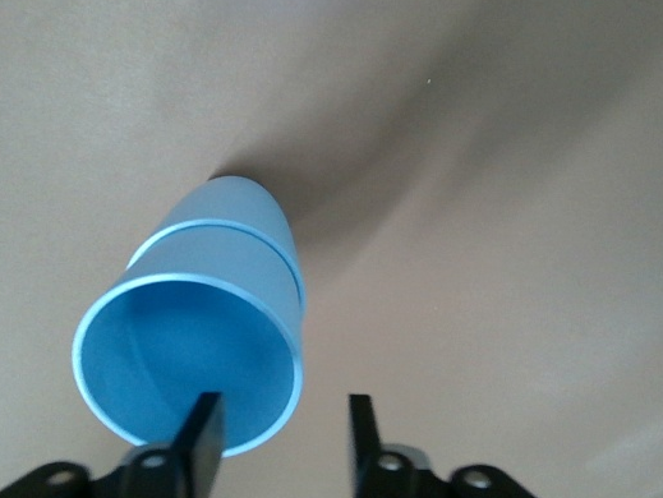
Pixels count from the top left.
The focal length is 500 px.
### Pixel 295,114 and pixel 652,256: which of them is farther from the lens?
1) pixel 652,256 2) pixel 295,114
1) pixel 652,256

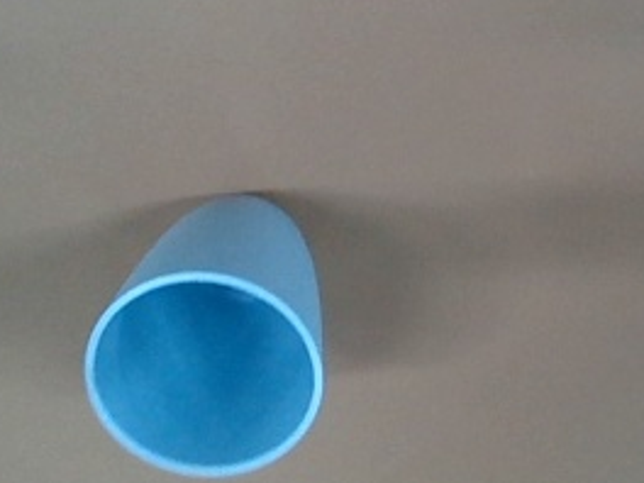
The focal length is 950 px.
### Pixel 523,415 and pixel 545,74: which of them is farther from the lens?
1) pixel 545,74 2) pixel 523,415
2) pixel 523,415

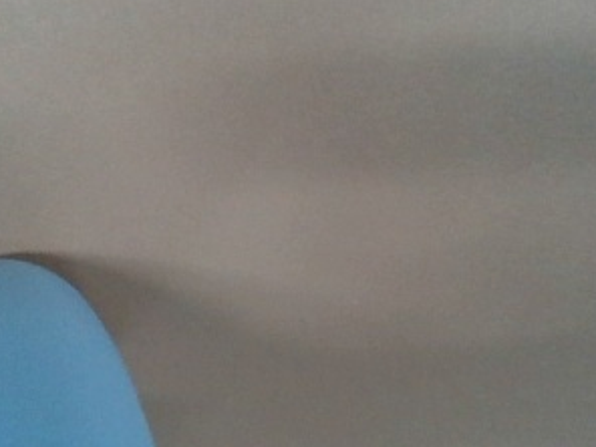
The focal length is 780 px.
### Pixel 345,355 and pixel 11,385: which of them is farther from the lens?
1) pixel 345,355 2) pixel 11,385
1) pixel 345,355

